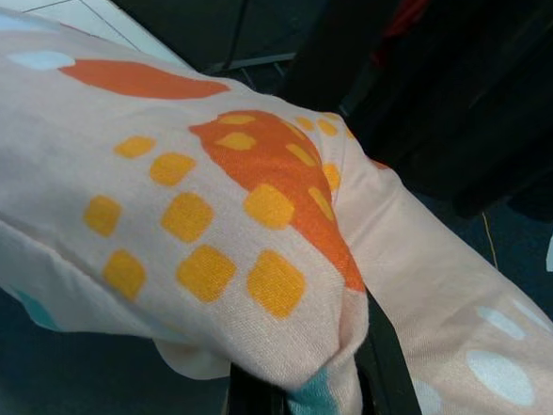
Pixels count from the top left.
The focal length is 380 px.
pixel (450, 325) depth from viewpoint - 123 millimetres
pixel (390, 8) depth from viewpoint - 436 millimetres
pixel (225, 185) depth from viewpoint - 69 millimetres
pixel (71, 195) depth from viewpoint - 78 millimetres
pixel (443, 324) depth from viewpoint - 123 millimetres
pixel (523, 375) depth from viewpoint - 112 millimetres
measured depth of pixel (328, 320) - 62 millimetres
